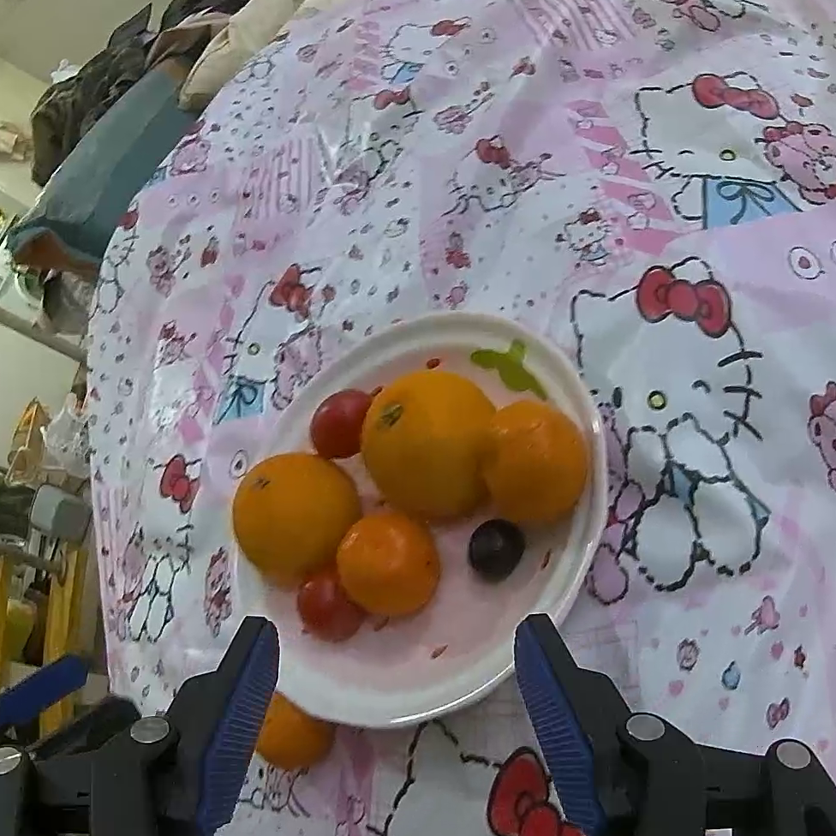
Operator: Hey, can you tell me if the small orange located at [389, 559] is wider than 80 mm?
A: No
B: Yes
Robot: A
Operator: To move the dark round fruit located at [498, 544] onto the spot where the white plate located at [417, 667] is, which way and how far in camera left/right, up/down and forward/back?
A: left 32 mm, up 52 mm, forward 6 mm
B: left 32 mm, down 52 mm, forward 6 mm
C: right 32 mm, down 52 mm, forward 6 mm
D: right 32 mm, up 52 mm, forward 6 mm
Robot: B
